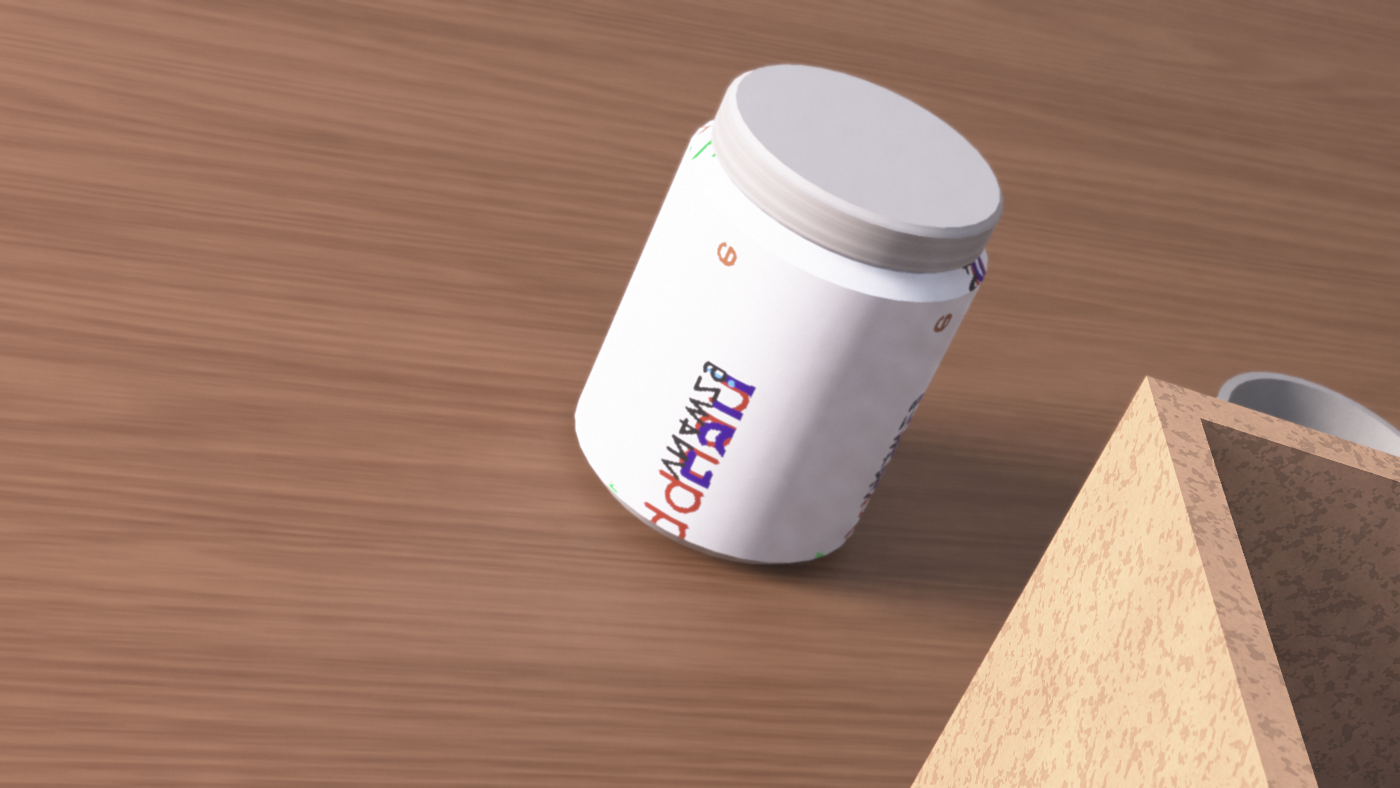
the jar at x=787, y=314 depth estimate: 66.7 centimeters
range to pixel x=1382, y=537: 41.7 centimeters
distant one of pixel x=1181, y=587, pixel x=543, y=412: Pixel x=543, y=412
